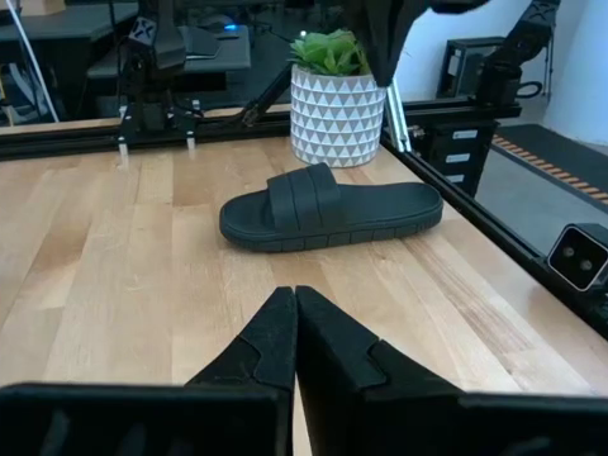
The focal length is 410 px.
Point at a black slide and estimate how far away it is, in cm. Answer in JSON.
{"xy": [335, 212], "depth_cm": 40.5}
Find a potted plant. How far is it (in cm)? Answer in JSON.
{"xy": [336, 103], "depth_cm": 55.8}
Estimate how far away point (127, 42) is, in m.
0.581
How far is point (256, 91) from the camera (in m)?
1.001
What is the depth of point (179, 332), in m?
0.335
